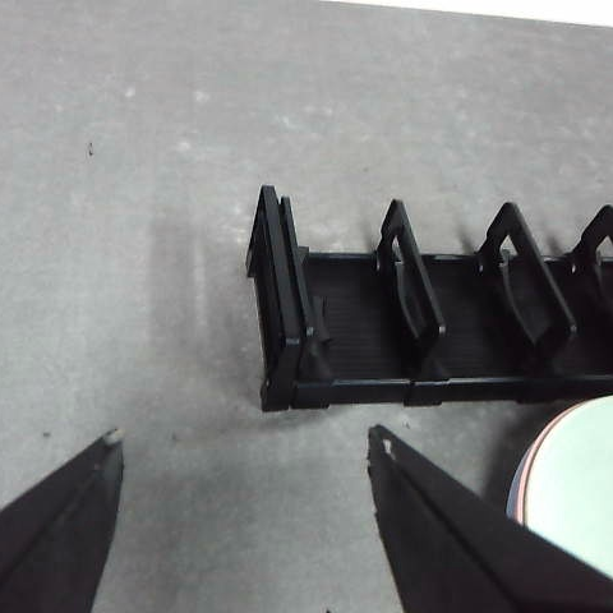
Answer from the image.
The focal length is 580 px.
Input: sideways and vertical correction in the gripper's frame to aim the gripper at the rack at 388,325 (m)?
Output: 0.098 m right / 0.083 m down
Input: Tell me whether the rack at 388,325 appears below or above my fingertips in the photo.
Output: above
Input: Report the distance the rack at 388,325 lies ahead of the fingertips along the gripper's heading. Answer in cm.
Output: 27.0 cm
